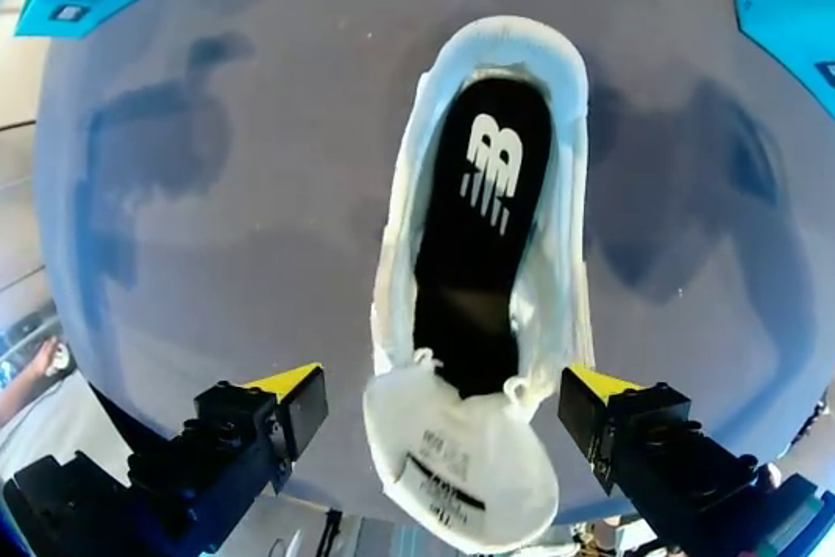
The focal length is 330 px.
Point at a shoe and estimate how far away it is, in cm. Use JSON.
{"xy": [390, 266], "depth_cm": 12.4}
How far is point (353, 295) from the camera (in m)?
0.231
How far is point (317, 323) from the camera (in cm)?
24.1
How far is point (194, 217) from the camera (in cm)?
21.8
